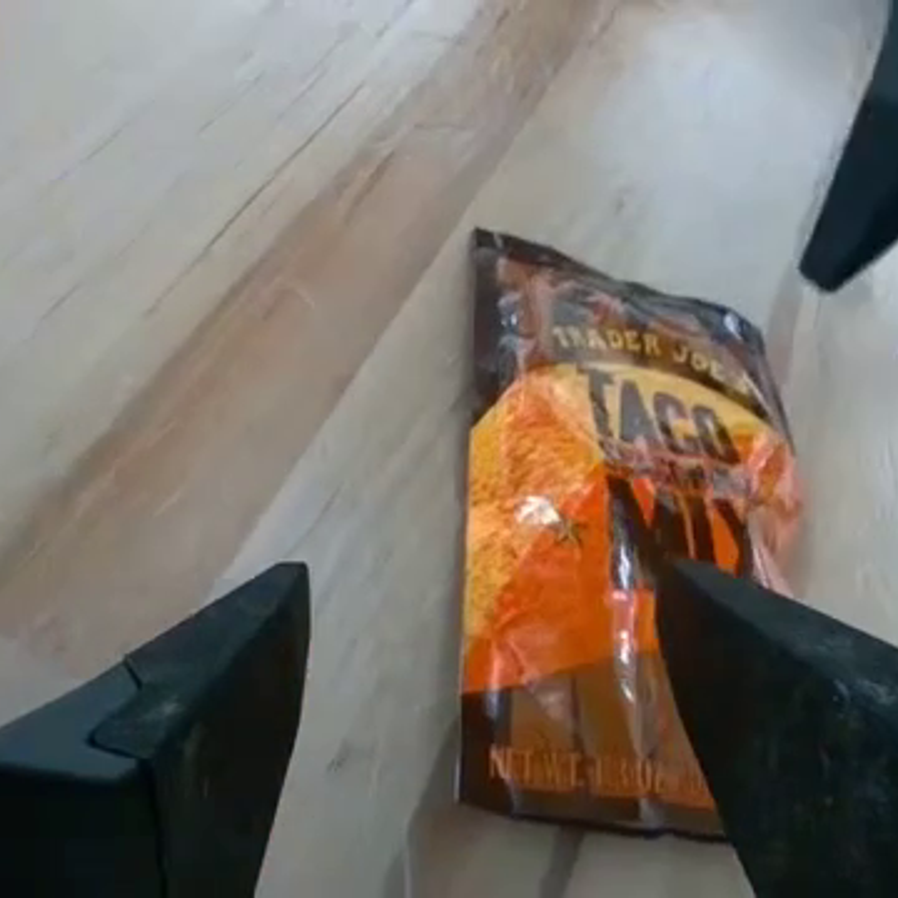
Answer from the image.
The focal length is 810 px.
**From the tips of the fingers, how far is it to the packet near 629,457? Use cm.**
5.7 centimetres

